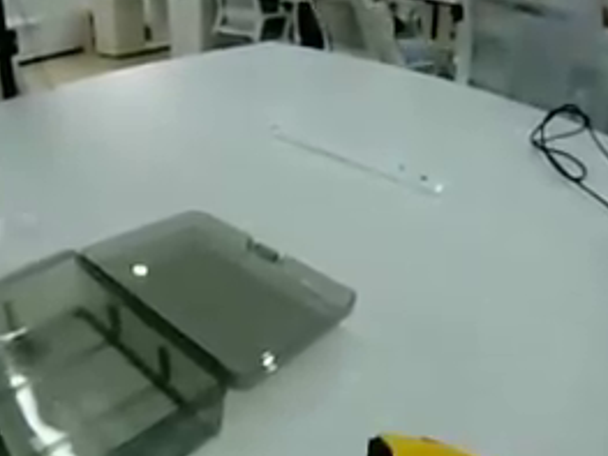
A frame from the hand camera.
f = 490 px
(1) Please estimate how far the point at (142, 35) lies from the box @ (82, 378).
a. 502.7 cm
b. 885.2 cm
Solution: a
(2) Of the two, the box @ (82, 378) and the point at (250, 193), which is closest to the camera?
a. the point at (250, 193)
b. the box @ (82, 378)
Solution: b
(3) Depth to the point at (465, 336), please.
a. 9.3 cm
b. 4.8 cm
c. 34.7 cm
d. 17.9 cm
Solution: c
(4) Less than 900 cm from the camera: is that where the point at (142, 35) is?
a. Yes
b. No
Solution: a
